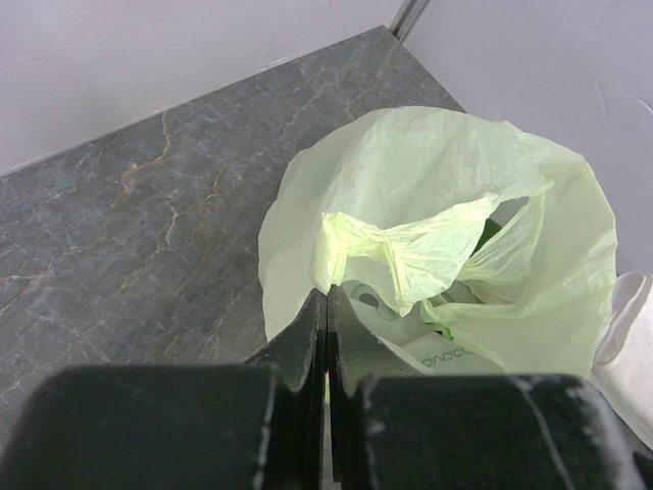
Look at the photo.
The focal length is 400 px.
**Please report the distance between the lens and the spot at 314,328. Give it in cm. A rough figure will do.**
10 cm.

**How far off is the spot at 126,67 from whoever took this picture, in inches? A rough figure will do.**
14 in.

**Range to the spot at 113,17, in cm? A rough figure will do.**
31 cm.

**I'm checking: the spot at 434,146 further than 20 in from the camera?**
No.

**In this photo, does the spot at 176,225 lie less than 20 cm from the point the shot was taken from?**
No.

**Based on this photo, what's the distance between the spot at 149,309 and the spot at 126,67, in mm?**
218 mm.

